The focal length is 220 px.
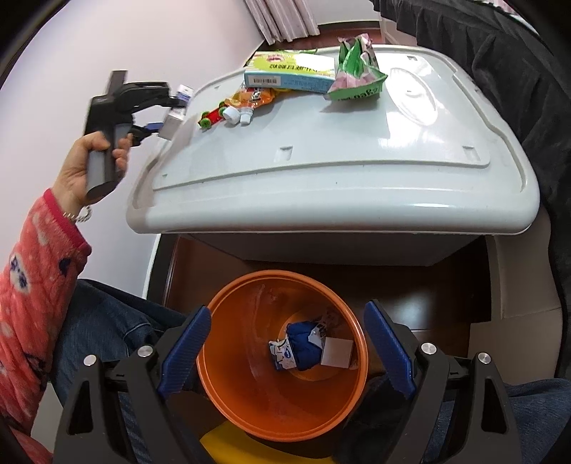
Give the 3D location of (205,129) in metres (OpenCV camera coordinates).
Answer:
(-0.149, -0.215, 0.333)

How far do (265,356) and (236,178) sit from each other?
378 millimetres

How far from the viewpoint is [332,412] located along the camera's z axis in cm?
22.4

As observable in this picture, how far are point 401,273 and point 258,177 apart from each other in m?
0.405

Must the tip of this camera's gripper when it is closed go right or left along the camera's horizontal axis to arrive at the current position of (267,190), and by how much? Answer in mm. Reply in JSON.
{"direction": "left", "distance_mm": 23}

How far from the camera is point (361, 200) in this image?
0.185 meters

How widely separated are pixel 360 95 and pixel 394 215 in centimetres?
17.7

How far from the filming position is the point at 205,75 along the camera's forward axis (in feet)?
2.507

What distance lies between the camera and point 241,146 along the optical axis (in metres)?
0.275

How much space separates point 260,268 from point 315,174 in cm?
42.2

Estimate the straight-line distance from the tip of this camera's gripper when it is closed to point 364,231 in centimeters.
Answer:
10.8

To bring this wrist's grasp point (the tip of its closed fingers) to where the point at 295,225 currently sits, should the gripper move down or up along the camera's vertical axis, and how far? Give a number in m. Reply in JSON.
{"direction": "up", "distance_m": 0.058}

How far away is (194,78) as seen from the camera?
704 millimetres

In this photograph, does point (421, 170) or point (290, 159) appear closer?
point (421, 170)

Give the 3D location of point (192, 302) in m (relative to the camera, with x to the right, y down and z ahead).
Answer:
(-0.309, 0.174, 0.650)

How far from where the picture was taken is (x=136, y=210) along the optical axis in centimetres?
30.9

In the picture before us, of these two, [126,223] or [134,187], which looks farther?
[126,223]

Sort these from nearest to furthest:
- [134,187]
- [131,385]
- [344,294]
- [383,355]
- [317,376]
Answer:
[131,385] → [383,355] → [134,187] → [317,376] → [344,294]

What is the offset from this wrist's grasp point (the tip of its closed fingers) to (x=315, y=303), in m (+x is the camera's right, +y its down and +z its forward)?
(0.060, 0.087, 0.349)

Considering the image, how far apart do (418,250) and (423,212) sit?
19.4cm

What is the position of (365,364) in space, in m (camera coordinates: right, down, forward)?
(0.087, 0.129, 0.209)

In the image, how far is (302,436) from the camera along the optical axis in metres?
0.194

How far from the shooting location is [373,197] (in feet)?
0.599

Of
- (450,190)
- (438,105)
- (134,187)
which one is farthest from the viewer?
(134,187)

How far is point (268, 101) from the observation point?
0.281m

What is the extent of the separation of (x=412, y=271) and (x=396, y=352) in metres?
0.467

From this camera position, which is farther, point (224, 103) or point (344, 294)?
point (344, 294)
